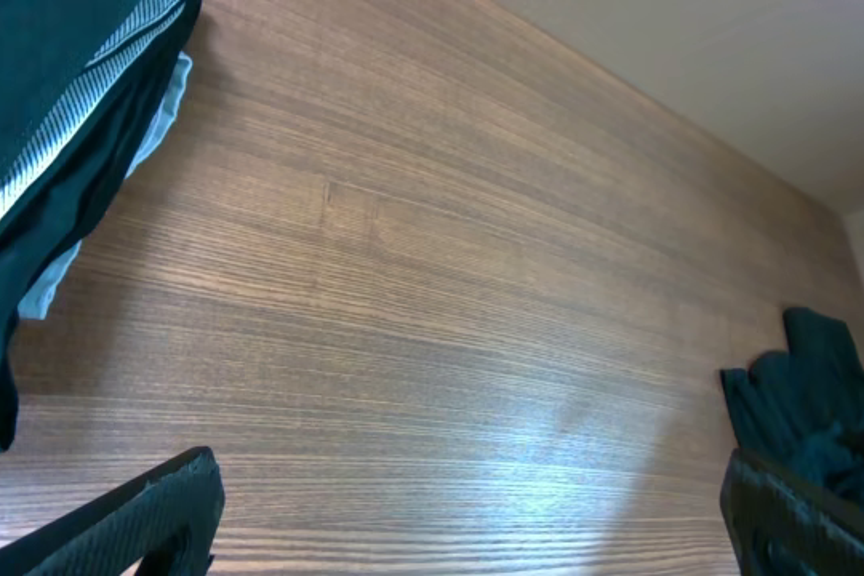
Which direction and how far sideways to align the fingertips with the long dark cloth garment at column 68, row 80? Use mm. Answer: Left 172 mm
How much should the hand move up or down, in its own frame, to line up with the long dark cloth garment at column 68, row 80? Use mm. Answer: Up 56 mm
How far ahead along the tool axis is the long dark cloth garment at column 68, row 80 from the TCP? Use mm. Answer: Around 163 mm
